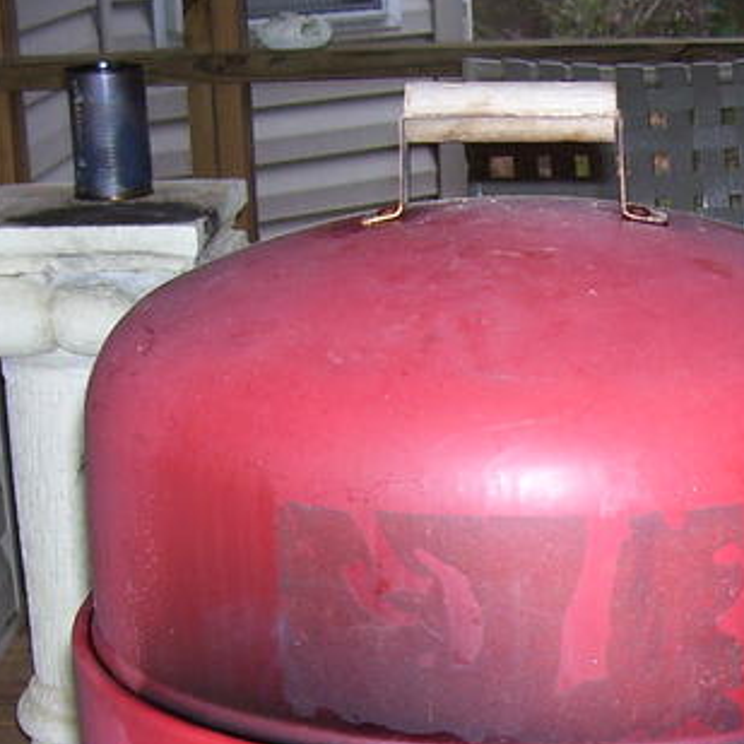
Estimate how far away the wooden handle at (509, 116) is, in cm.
98.3
